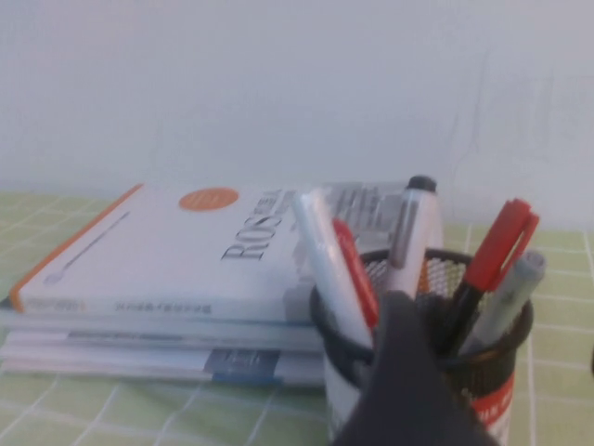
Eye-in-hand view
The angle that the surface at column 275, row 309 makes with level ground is 86 deg.
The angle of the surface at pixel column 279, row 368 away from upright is 69 deg.
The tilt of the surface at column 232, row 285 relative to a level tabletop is 4 deg.
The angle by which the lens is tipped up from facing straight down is 66 deg.
